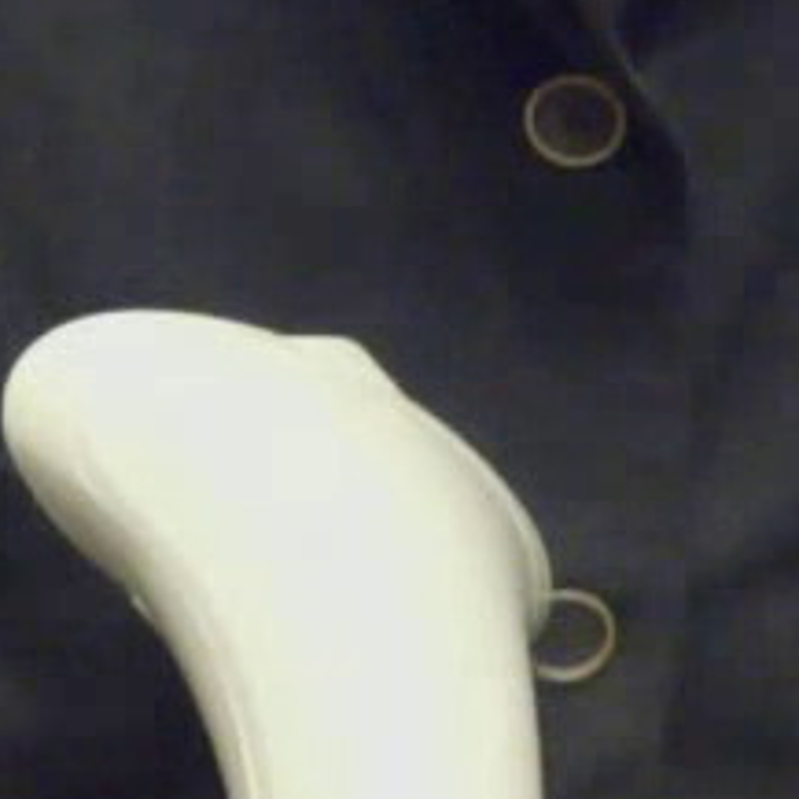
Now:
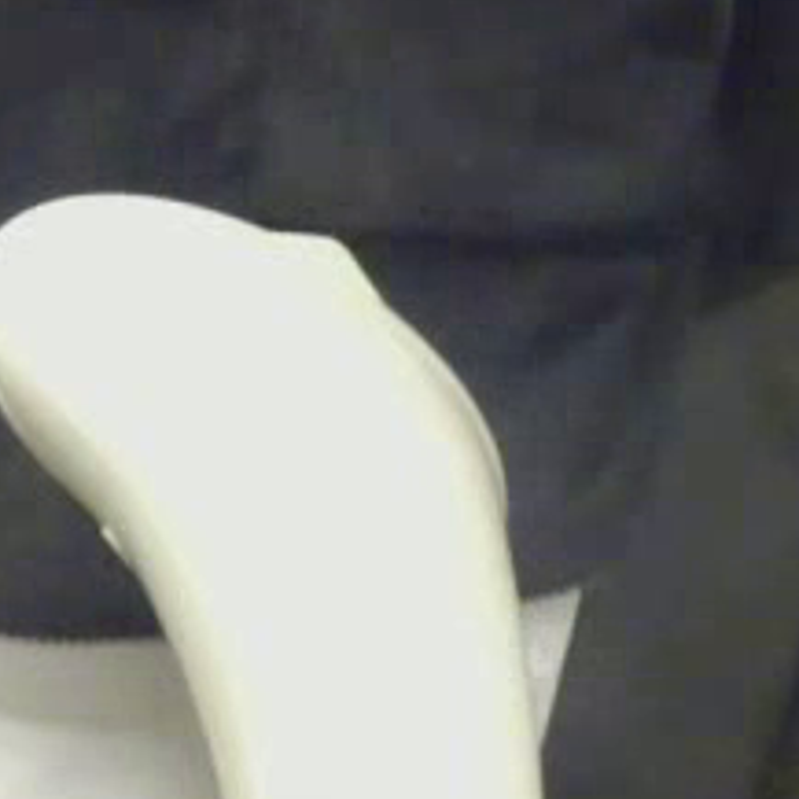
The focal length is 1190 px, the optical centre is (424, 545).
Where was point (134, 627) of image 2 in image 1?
out of view
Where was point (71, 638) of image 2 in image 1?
out of view
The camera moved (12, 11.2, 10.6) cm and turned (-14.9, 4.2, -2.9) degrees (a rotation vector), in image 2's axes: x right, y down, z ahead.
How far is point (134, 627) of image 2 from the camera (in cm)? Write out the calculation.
Match in image 1: out of view, so can't triangulate
Depth by eye ≈ 24.7 cm
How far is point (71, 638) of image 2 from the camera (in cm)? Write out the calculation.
Match in image 1: out of view, so can't triangulate
Depth by eye ≈ 24.3 cm
